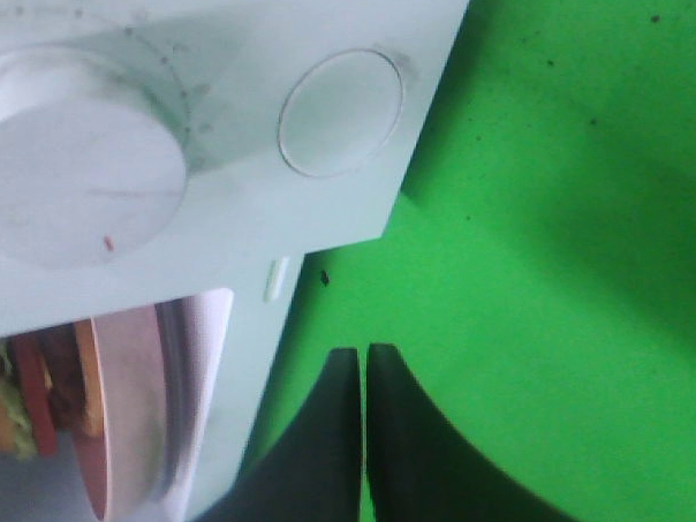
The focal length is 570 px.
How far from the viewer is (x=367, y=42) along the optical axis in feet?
0.397

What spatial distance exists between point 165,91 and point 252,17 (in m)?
0.021

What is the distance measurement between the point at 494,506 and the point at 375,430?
0.024 meters

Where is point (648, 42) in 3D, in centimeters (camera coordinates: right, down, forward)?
(6.3, -4.6, 12.1)

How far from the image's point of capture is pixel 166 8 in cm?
9.8

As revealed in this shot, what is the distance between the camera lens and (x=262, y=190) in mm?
138

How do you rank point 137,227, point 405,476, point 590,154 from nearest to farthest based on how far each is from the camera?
point 405,476 → point 137,227 → point 590,154

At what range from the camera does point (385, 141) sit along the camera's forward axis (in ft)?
0.473

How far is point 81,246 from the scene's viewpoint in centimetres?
10.6

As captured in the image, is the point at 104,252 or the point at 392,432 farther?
the point at 104,252

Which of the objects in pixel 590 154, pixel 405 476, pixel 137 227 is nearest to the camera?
pixel 405 476

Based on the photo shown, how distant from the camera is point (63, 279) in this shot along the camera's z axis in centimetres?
13.1

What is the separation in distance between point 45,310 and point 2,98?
0.215ft

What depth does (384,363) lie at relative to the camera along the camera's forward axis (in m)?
0.108

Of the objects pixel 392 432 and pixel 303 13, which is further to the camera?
pixel 303 13

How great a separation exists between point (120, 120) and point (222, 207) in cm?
4.6

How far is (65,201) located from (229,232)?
5.0 cm

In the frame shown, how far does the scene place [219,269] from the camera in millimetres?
152

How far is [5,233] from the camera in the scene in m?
0.098

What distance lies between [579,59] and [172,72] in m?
0.092

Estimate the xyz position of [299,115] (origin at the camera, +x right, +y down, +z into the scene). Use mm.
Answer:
(-11, -32, 126)

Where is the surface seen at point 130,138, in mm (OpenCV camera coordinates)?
(-36, -20, 94)

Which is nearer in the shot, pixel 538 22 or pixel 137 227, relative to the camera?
pixel 137 227
